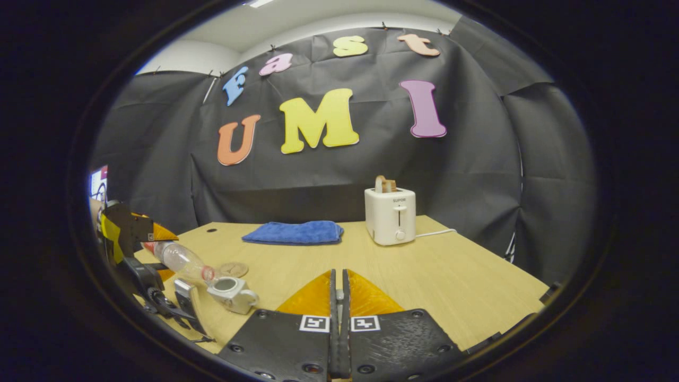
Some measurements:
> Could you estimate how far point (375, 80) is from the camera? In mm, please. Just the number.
569
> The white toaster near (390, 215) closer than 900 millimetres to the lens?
yes
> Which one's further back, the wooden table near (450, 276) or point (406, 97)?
point (406, 97)
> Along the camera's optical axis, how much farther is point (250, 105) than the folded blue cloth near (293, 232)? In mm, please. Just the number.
178
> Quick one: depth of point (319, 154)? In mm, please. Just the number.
672
